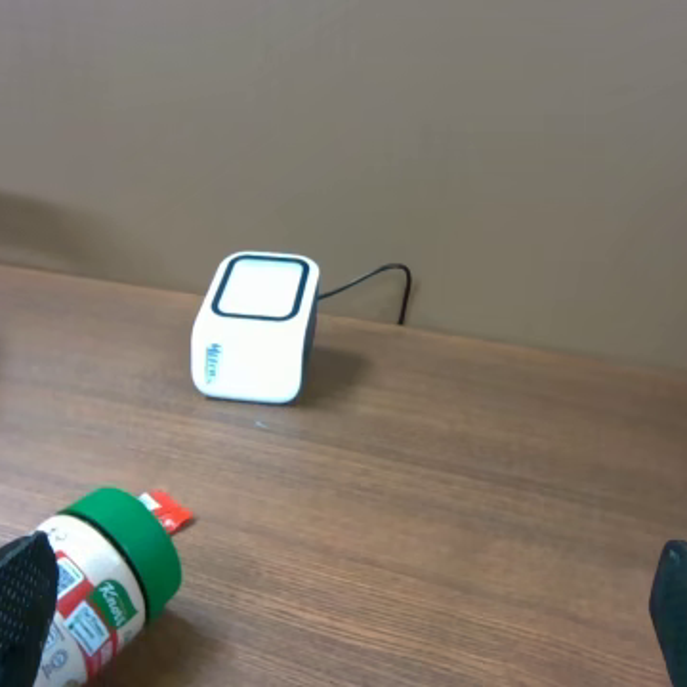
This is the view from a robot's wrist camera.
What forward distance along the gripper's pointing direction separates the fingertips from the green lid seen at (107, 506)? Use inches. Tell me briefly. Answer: Roughly 5.4 inches ahead of the tips.
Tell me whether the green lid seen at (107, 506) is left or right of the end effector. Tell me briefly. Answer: left
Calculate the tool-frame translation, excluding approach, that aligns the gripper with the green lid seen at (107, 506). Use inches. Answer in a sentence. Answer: Shift 4.2 inches to the left and 4.0 inches down.
